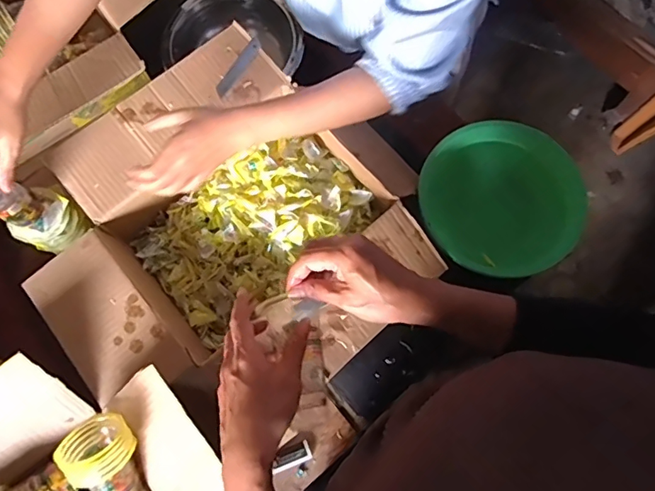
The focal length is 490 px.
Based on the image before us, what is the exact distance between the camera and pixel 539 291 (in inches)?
57.96

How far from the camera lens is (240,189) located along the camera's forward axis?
2.310ft

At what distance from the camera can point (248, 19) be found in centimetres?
82.2

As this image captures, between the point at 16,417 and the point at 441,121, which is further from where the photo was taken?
the point at 441,121

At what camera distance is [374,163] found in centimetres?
69.0

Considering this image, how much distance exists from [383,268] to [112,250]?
1.299 feet

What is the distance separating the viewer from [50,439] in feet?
1.923

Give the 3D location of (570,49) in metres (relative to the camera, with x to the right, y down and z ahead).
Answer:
(0.755, -0.610, 1.523)

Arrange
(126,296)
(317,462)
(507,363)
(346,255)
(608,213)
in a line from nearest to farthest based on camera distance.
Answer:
(507,363), (346,255), (126,296), (317,462), (608,213)

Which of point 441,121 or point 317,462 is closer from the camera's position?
point 317,462

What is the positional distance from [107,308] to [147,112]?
0.895 ft

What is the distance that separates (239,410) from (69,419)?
309 millimetres

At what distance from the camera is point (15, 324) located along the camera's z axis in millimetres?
819

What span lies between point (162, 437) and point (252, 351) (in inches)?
8.47

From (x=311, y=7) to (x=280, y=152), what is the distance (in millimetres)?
196

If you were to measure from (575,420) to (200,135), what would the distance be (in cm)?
44.4

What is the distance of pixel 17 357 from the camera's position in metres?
0.545

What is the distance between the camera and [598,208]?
1.527 m

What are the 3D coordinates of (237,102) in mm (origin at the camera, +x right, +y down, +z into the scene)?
(-128, -201, 692)

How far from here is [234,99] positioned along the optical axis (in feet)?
2.275

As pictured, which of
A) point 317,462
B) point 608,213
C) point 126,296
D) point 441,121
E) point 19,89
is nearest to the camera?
point 19,89

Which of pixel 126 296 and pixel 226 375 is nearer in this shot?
pixel 226 375

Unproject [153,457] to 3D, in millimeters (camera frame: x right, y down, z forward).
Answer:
(-201, 246, 568)
